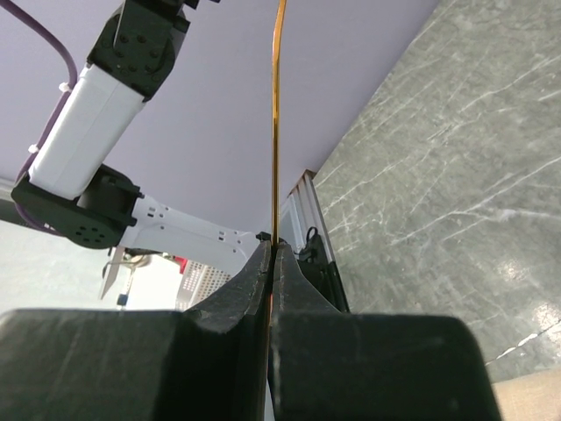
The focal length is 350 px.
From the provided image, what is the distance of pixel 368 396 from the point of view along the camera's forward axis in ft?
0.095

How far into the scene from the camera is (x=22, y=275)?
95.19 inches

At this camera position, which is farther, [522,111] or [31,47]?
[31,47]

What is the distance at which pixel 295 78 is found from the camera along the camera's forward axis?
0.675 m

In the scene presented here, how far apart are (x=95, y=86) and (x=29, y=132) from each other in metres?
0.501

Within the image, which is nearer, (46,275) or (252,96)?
(252,96)

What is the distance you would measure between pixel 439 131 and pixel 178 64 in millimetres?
469

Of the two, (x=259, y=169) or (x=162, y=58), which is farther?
(x=259, y=169)

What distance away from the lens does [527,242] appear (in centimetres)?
33.5

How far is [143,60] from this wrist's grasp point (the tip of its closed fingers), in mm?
223

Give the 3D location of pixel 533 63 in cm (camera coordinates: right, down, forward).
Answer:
(28.2, -16.6, 39.0)

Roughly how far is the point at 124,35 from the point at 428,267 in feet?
1.324

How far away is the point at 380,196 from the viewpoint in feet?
1.826

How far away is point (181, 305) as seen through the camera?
112.8 cm

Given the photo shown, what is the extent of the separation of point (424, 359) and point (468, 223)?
1.377ft

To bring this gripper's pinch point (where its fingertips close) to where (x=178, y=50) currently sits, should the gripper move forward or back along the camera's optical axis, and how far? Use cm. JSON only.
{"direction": "forward", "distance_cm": 14.4}

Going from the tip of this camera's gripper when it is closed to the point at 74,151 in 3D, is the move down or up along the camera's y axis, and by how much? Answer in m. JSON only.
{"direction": "up", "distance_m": 0.077}

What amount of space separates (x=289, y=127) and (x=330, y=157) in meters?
0.110

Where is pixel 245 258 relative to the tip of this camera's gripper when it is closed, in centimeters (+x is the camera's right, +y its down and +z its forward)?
(-5.7, 5.6, 36.8)

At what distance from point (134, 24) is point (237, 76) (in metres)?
0.416

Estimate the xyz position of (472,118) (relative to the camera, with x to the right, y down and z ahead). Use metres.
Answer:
(0.240, -0.116, 0.442)

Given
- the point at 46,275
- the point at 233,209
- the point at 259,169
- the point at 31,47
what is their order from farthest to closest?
1. the point at 46,275
2. the point at 233,209
3. the point at 259,169
4. the point at 31,47

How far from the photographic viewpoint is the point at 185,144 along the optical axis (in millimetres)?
742

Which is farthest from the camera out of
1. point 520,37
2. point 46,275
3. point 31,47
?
point 46,275

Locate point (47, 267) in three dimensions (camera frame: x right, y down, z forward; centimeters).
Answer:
(-176.9, 43.8, 251.9)

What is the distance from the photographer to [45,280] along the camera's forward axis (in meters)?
2.479

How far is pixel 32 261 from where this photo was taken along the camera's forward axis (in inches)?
98.03
